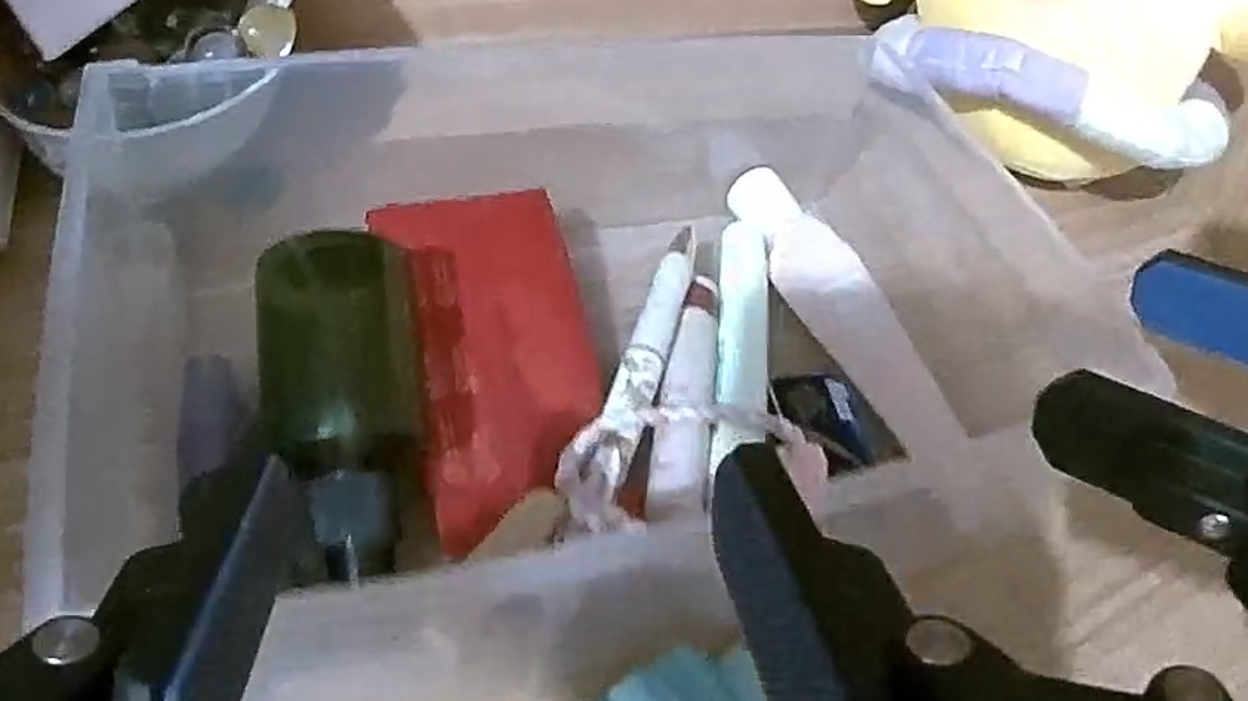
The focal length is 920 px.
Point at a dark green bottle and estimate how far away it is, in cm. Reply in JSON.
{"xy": [336, 296], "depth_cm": 20.7}
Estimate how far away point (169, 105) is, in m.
0.224
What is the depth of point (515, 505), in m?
0.220
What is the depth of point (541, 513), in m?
0.219
